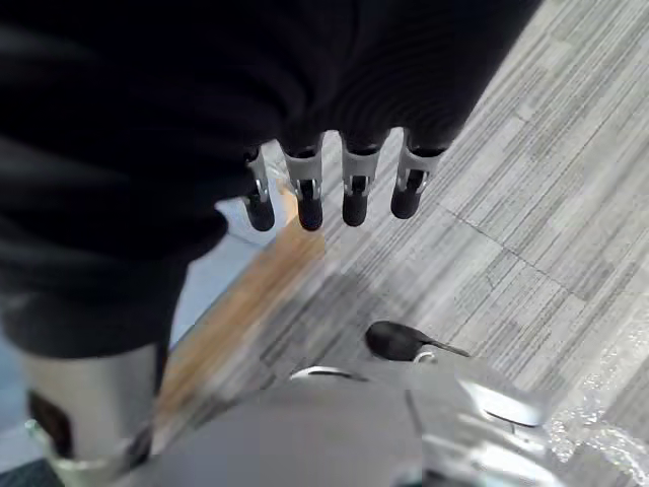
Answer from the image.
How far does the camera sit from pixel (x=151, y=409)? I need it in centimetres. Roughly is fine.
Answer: 11 cm.
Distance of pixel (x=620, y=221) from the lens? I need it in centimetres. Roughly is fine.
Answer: 52 cm.
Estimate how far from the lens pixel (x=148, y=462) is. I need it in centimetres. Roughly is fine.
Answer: 12 cm.
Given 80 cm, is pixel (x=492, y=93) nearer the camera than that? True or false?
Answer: True.
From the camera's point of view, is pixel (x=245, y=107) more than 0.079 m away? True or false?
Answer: False.
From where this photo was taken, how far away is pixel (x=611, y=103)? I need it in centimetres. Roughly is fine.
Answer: 53 cm.
